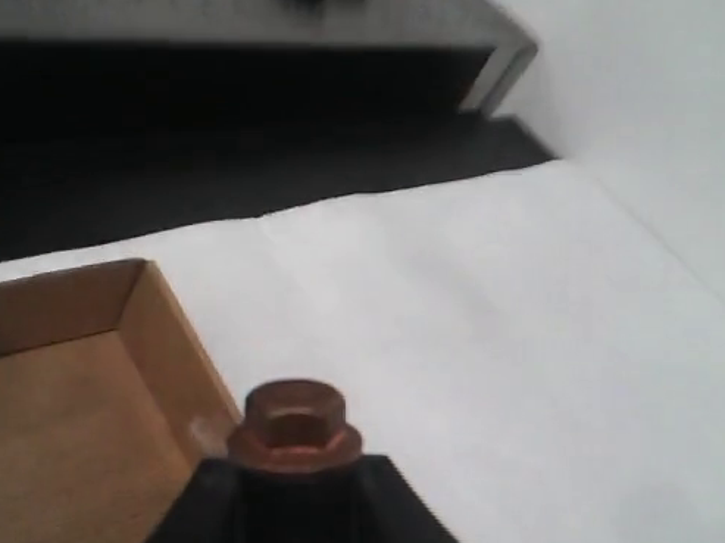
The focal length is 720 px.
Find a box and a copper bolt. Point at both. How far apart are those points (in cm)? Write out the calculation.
Box: pixel (8, 445), depth ~ 28.1 cm
Copper bolt: pixel (294, 430), depth ~ 10.4 cm
Offset in the image plane ~ 11.4 cm
Depth offset = 28.1 - 10.4 = 17.7 cm
Distance = sqrt(offset in the image plane**2 + depth offset**2) = sqrt(11.4**2 + 17.7**2) = 21.1 cm
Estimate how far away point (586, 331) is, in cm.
45.9
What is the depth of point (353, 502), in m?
0.106
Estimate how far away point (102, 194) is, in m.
0.387
